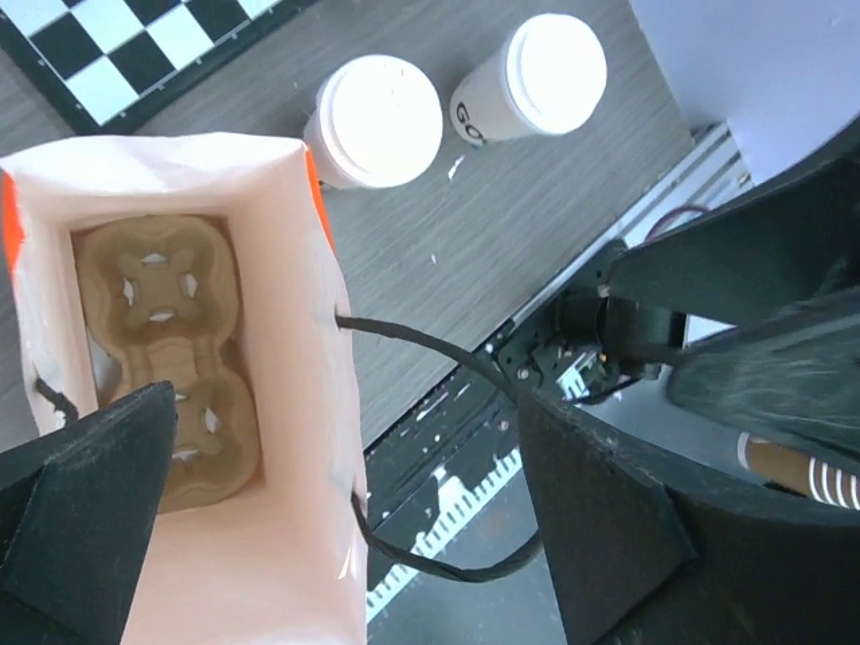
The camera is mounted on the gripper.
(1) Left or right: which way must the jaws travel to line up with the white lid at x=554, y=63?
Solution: Right
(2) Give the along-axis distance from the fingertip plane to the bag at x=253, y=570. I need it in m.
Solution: About 0.020 meters
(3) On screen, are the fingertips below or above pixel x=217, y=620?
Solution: Above
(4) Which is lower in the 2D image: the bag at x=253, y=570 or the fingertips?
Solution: The bag at x=253, y=570
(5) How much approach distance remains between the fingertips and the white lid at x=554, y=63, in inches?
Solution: About 13.8 inches
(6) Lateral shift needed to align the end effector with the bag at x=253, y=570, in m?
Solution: Left 0.054 meters
